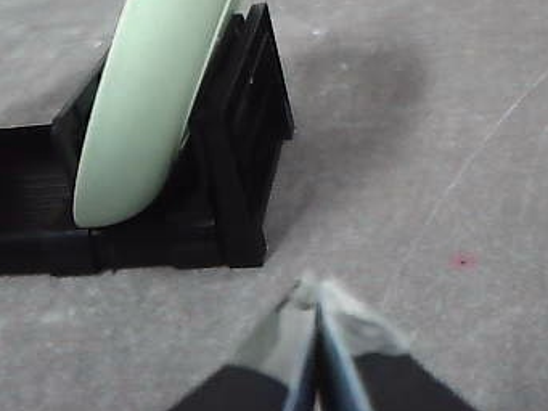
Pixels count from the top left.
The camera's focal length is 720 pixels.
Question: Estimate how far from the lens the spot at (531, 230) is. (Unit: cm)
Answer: 30.7 centimeters

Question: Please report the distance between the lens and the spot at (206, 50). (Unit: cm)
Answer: 25.8 centimeters

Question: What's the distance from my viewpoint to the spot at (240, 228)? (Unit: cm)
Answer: 31.7 centimeters

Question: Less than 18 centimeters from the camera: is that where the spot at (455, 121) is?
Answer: No

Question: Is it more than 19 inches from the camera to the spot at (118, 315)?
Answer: No

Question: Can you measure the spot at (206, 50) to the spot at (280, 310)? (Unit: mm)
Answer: 161 millimeters

